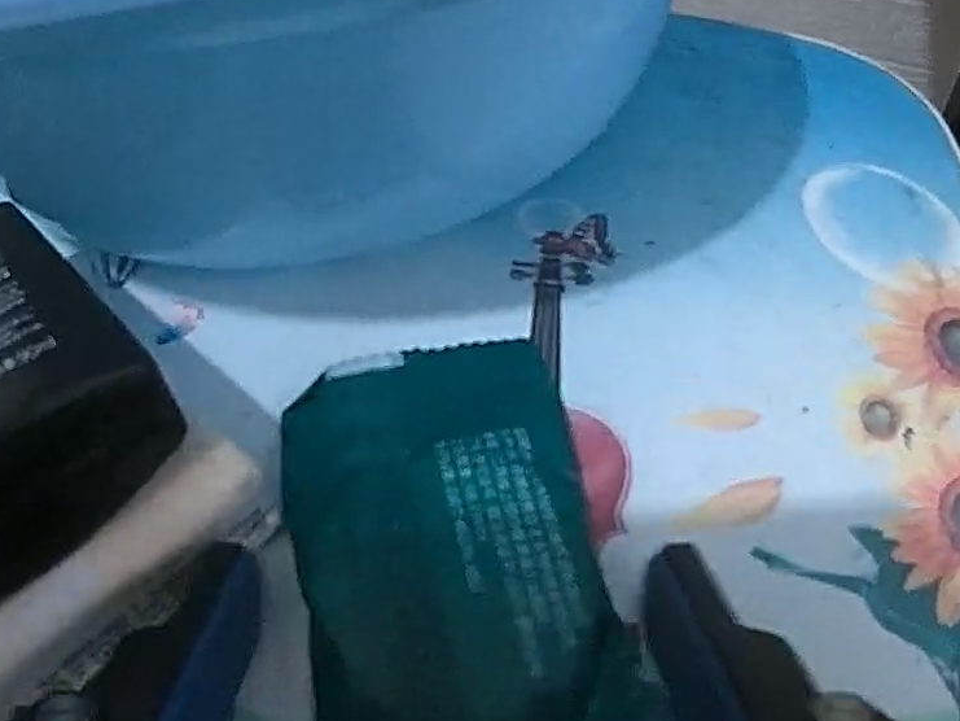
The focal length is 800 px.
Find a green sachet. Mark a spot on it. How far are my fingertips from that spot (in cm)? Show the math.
Where the fingertips would meet: at (459, 568), depth ≈ 12.9 cm
Green sachet: at (473, 652), depth ≈ 11.2 cm
Forward = object depth - fingertip depth = 11.2 - 12.9 = -1.7 cm
Right of the fingertips ≈ 0.2 cm
Down from the fingertips ≈ 0.9 cm
Straight-line distance = √(forward² + right² + down²) = √((-1.7)² + 0.2² + 0.9²) = 1.9 cm
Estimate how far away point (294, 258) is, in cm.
16.4
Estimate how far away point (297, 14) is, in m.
0.10
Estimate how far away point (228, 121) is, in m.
0.12
